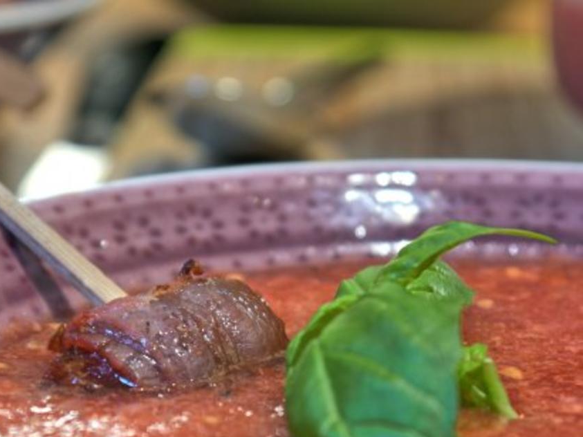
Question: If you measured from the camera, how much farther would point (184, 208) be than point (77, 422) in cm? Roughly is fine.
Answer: 7 centimetres.

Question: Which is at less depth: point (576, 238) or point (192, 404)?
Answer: Point (192, 404).

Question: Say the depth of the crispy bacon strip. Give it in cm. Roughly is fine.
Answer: 30 centimetres.

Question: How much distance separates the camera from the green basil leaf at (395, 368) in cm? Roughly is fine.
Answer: 26 centimetres.

